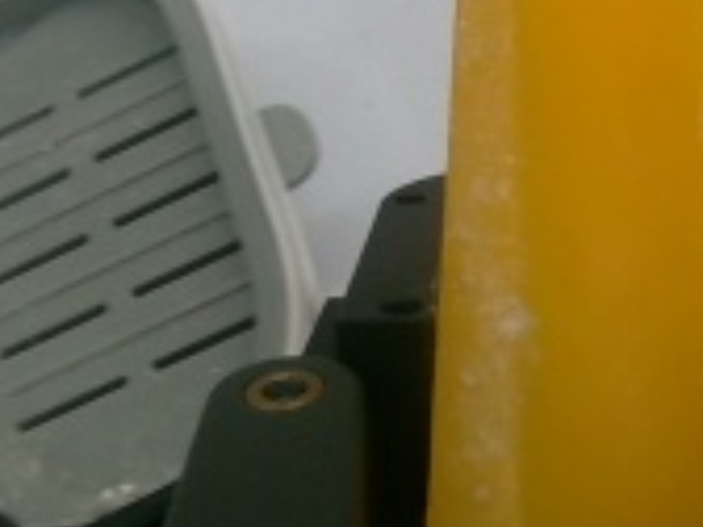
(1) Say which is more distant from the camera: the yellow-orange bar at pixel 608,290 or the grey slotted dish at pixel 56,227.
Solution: The grey slotted dish
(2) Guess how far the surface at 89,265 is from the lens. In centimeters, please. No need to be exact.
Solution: 21 centimeters
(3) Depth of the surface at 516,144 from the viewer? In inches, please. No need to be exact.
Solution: 3 inches
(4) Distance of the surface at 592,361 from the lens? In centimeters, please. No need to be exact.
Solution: 7 centimeters
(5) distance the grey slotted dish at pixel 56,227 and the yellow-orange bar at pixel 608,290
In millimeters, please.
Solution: 158 millimeters
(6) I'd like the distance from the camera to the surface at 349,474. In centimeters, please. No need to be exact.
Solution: 7 centimeters
